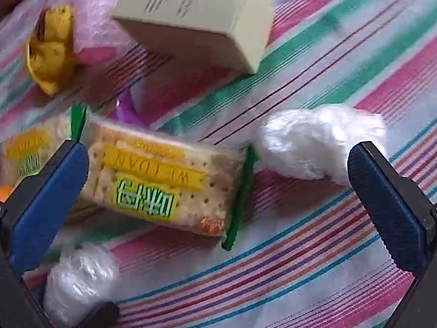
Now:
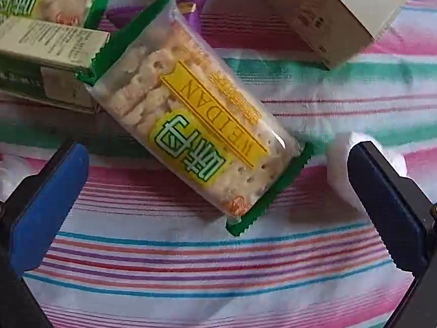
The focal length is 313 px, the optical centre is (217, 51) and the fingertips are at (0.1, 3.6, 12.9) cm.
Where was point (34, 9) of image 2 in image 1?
[39, 163]
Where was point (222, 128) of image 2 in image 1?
[157, 174]
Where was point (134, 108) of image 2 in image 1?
[96, 189]
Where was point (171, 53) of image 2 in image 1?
[101, 143]
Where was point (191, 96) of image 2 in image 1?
[124, 162]
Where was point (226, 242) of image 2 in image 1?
[234, 258]
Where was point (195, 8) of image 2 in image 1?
[121, 102]
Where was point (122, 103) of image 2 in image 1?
[88, 190]
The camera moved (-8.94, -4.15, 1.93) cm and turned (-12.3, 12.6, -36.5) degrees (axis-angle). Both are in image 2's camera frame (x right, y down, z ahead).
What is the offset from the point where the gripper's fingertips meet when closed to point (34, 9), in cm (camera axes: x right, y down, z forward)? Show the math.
In image 1: (39, 163)
Lens distortion: too large to triangulate
Depth ≈ 15.5 cm
Right of the camera ≈ -10.4 cm
Down from the camera ≈ -2.4 cm
Offset = (right, down, depth) − fingertips = (-10.4, -2.4, 15.5) − (0.1, 3.6, 12.9) = (-10.5, -6.0, 2.6) cm
Between the fingers? no
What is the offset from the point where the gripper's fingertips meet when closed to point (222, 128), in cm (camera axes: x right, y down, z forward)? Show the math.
In image 1: (157, 174)
Lens distortion: noticeable, but triangulation still works here
With the camera's turn undone = (157, 174) rotated by (12.3, -12.6, 36.5) degrees = (45, 30)
Shift in x = 45 − 222 = -177 px
Pixels from centre = 45 − 217 = -172 px
Depth = (focal length × move right − pixels from centre × move ahead) ÷ shift = (313 × (-8.94) − (-172) × 1.93) ÷ (-177) = (-2798.22 − (-331.96)) ÷ (-177) = -2466.26 ÷ (-177) = 13.9 cm
Right of the camera = (x − centre x) × depth ÷ focal length = (222 − 217) × 13.9 ÷ 313 = 0.2 cm
Down from the camera = (y − centre y) × depth ÷ focal length = (128 − 51) × 13.9 ÷ 313 = 3.4 cm
Offset = (right, down, depth) − fingertips = (0.2, 3.4, 13.9) − (0.1, 3.6, 12.9) = (0.1, -0.2, 1.0) cm
Between the fingers? maybe
